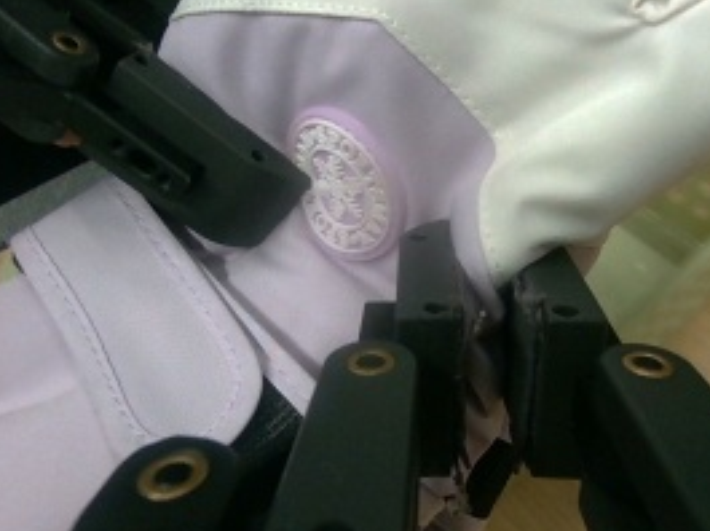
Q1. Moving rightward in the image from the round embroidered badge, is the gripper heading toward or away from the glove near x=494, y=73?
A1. toward

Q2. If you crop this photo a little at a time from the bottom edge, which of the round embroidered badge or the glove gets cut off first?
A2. the round embroidered badge

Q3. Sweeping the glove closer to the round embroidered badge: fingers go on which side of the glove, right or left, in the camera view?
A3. right

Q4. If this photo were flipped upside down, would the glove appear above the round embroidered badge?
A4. no

